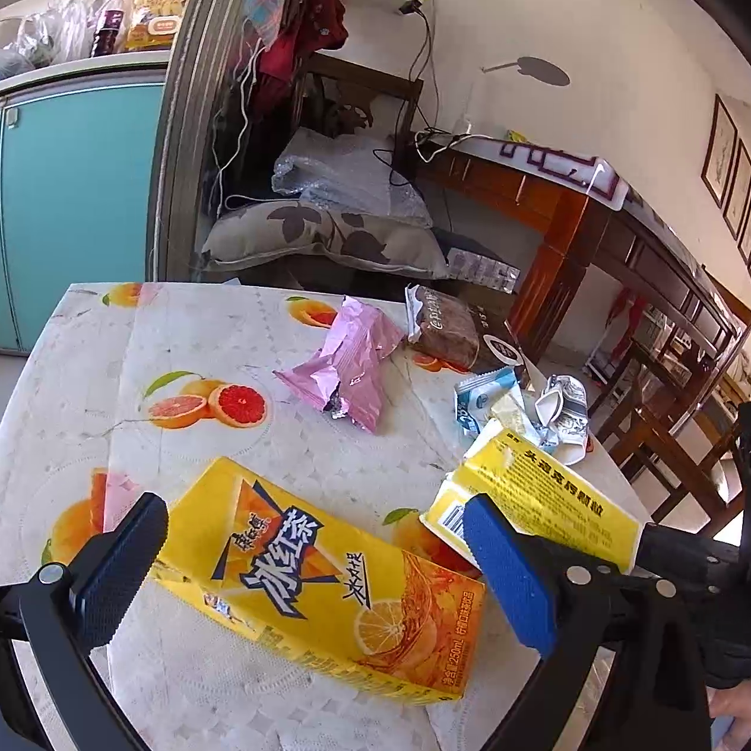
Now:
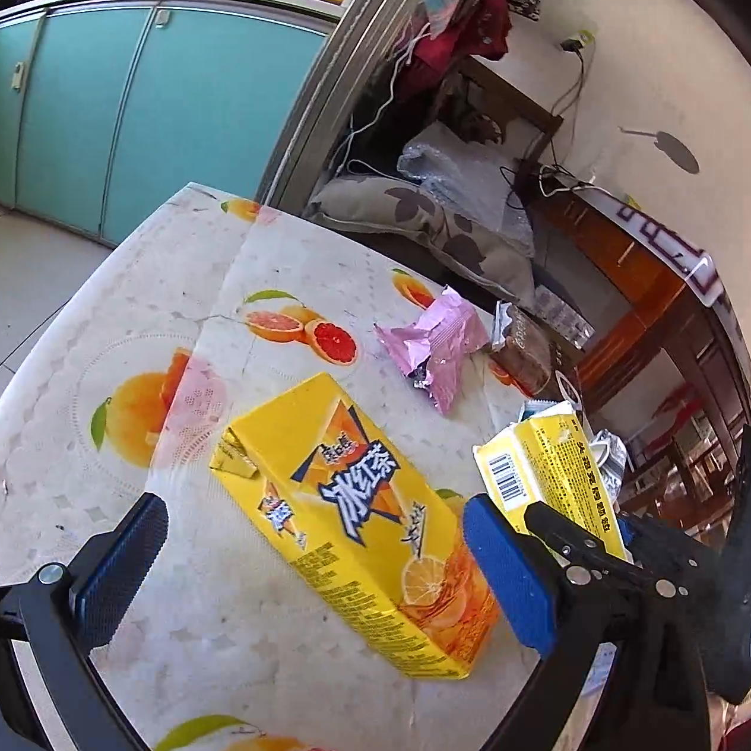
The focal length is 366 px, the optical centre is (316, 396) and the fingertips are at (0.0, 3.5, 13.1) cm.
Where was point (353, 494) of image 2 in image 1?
[278, 572]
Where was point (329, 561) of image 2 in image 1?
[278, 639]
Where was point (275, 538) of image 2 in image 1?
[231, 625]
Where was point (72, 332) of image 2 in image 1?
out of view
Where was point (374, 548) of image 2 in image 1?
[316, 615]
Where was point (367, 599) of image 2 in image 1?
[328, 662]
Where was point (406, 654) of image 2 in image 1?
[394, 694]
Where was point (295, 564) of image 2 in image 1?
[259, 643]
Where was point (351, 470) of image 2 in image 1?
[269, 549]
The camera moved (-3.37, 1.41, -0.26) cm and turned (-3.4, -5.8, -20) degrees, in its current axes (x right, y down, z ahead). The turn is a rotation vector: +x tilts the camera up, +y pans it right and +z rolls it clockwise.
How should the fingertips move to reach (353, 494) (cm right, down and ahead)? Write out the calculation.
Same point in image 1: (278, 572)
Lens distortion: too large to triangulate
Depth by eye ~ 12.6 cm
Right of the camera = (x - centre x) * depth / focal length = (353 - 316) * 12.6 / 366 = 1.3 cm
Down from the camera = (y - centre y) * depth / focal length = (494 - 396) * 12.6 / 366 = 3.4 cm
From the fingertips = (right, down, depth) - fingertips = (1.3, 3.4, 12.6) - (0.0, 3.5, 13.1) = (1.3, -0.1, -0.5) cm
Between the fingers? yes
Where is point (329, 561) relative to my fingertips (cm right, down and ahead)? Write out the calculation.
Same point in image 1: (278, 639)
Lens distortion: too large to triangulate
Depth by eye ~ 11.7 cm
Right of the camera ~ 0.4 cm
Down from the camera ~ 5.7 cm
From the fingertips = (right, down, depth) - fingertips = (0.4, 5.7, 11.7) - (0.0, 3.5, 13.1) = (0.4, 2.2, -1.4) cm
Between the fingers? maybe
